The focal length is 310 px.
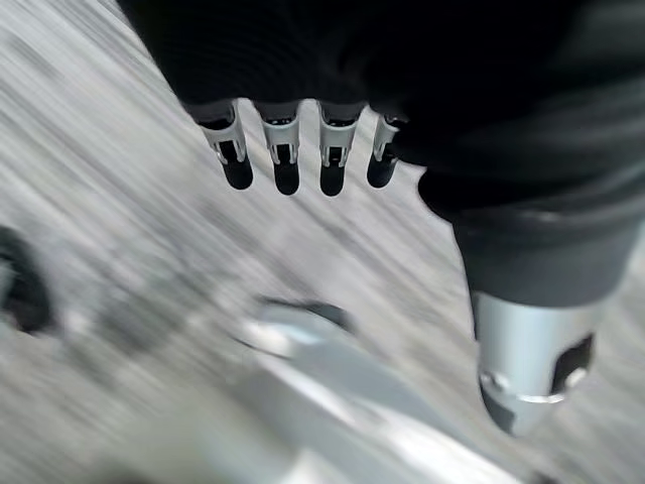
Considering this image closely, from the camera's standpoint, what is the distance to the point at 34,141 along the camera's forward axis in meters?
0.493

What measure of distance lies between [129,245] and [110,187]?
0.097 meters

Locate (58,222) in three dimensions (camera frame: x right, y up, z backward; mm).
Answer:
(-427, 60, -499)

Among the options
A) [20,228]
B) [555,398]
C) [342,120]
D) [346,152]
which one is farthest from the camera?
[20,228]

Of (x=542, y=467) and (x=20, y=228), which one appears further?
(x=542, y=467)

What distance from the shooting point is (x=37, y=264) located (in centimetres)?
49.6

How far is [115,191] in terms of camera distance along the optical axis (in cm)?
50.8

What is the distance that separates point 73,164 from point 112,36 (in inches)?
8.40

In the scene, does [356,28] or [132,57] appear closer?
[356,28]

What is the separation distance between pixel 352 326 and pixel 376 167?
1.353ft

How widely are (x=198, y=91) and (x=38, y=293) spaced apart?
0.600 meters

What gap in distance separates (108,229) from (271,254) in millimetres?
260

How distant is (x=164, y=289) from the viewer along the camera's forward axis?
521mm

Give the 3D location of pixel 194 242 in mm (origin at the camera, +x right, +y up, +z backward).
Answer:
(-225, 29, -523)

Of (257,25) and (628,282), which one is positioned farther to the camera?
(628,282)

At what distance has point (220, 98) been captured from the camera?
8.6cm

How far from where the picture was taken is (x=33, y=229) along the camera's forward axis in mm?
495

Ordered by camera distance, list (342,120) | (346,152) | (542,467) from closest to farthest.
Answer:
(342,120) → (346,152) → (542,467)

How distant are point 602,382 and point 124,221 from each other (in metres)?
0.939

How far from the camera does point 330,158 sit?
188mm

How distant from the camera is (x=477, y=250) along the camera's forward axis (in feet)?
0.217

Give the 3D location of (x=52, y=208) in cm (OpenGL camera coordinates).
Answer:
(-43.6, 8.2, -49.8)

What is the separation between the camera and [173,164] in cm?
51.6
